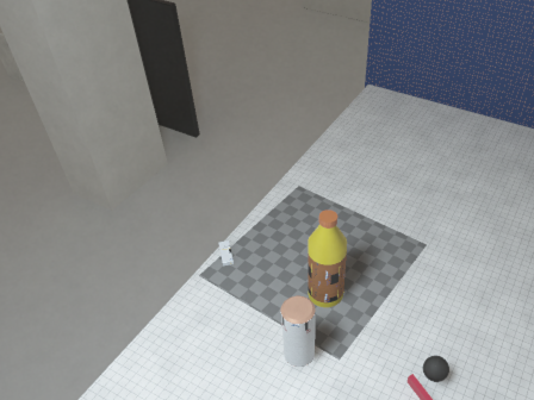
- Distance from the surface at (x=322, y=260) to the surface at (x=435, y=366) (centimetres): 25.1
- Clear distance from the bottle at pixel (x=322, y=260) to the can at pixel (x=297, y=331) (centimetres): 8.1
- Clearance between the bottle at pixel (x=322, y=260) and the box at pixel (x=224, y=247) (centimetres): 16.3
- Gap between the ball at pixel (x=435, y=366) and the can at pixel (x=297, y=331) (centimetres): 18.1
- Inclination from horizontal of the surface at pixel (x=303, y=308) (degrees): 0
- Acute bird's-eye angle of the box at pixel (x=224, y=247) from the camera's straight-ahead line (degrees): 8
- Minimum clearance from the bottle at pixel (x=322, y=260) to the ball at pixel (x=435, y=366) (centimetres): 19.3
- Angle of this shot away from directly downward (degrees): 49
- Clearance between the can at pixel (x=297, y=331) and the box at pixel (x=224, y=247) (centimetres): 22.0
